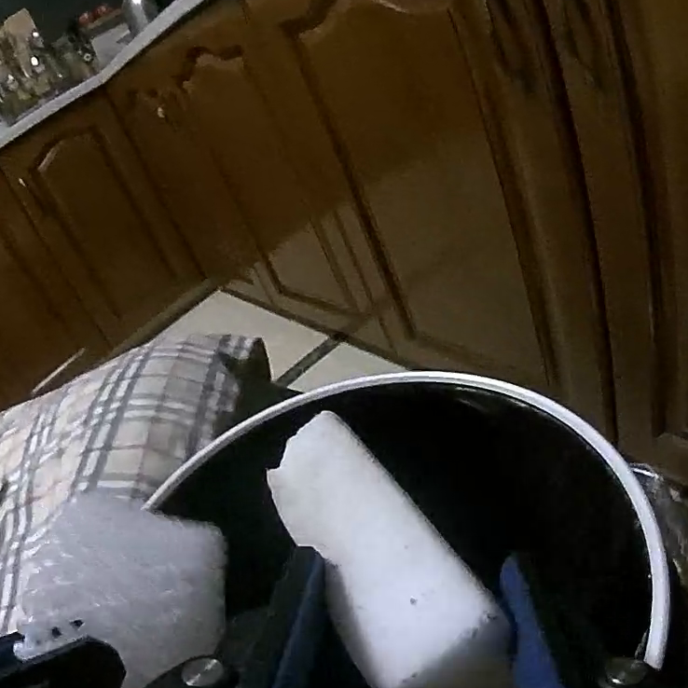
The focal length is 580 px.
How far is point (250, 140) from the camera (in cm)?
83.7
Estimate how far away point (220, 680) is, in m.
0.077
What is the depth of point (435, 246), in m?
0.696
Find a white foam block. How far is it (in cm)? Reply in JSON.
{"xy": [396, 578], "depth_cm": 11.1}
